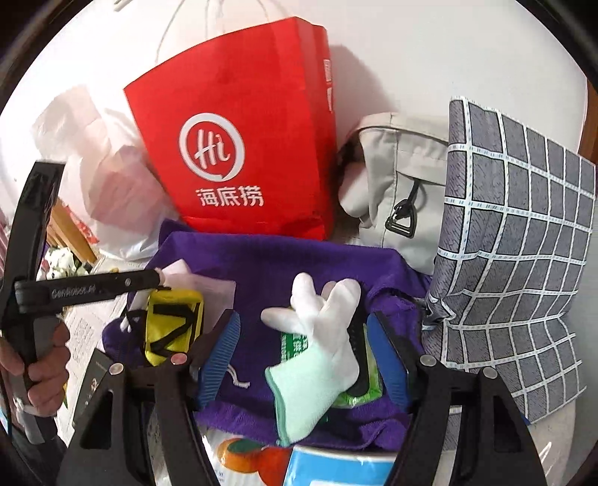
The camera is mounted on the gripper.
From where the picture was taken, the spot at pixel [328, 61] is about 197 millimetres away.
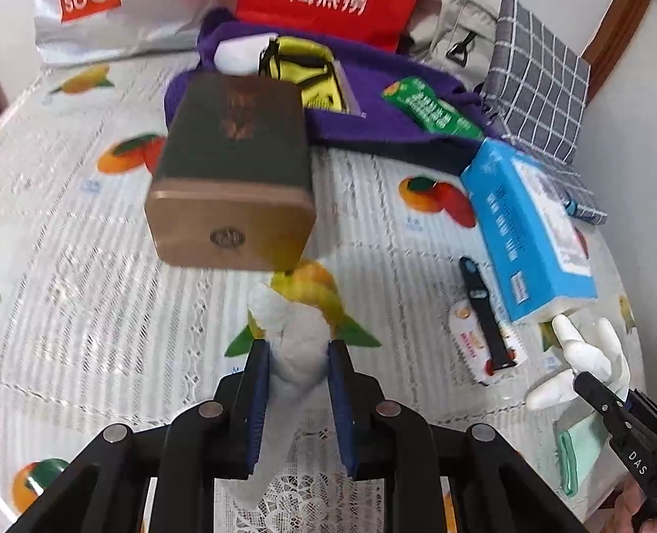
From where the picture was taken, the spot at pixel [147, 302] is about 152 millimetres away.
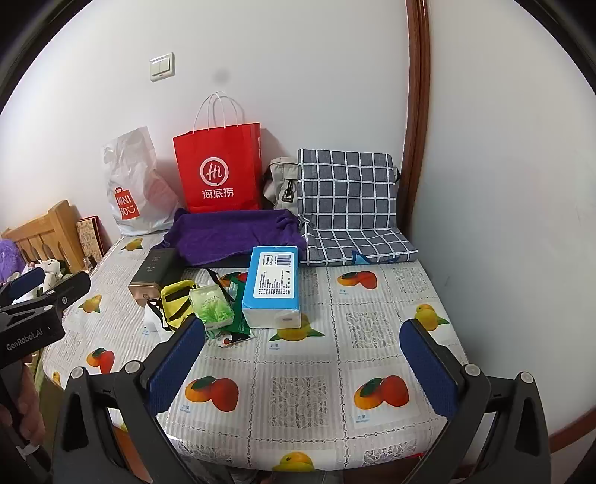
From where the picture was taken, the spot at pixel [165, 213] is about 585 millimetres away.
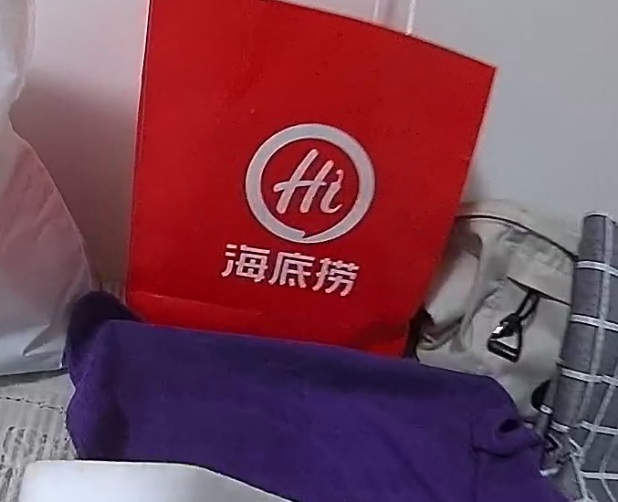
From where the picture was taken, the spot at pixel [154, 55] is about 321 millimetres away.
